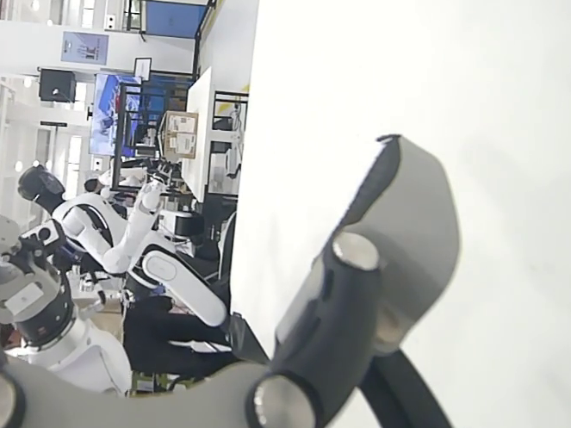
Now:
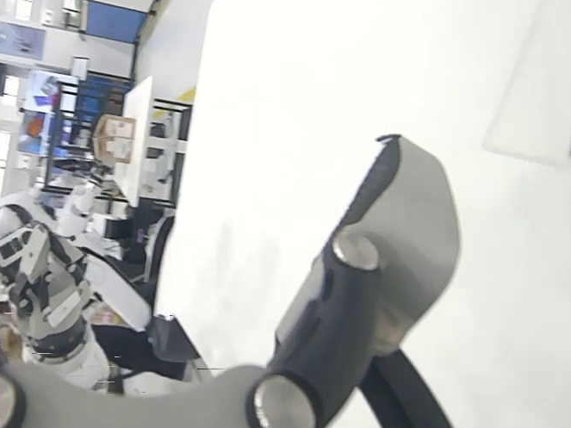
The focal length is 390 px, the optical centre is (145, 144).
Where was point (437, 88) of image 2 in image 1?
[509, 26]
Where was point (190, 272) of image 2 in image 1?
[252, 264]
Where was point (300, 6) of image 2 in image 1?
out of view
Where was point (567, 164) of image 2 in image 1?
out of view
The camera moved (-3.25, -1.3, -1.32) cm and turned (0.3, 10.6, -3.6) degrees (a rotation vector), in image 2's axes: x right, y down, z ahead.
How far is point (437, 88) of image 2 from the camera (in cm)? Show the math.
Match in image 1: (509, 26)
Lens distortion: small
Corrected for the turn = (509, 26) rotated by (-0.3, -10.6, 3.6) degrees = (398, 62)
Parallax in x = 398 - 437 = -39 px
Pixels from centre = 398 - 145 = 253 px
Depth = (focal length * move right - pixels from centre * move ahead) / parallax = (390 * (-3.25) - 253 * (-1.32)) / (-39) = (-1267.5 - (-333.96)) / (-39) = -933.54 / (-39) = 23.9 cm
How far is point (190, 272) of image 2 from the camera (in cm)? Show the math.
Match in image 1: (252, 264)
Lens distortion: small
Corrected for the turn = (252, 264) rotated by (-0.3, -10.6, 3.6) degrees = (170, 267)
Parallax in x = 170 - 190 = -20 px
Pixels from centre = 170 - 145 = 25 px
Depth = (focal length * move right - pixels from centre * move ahead) / parallax = (390 * (-3.25) - 25 * (-1.32)) / (-20) = (-1267.5 - (-33)) / (-20) = -1234.5 / (-20) = 61.7 cm
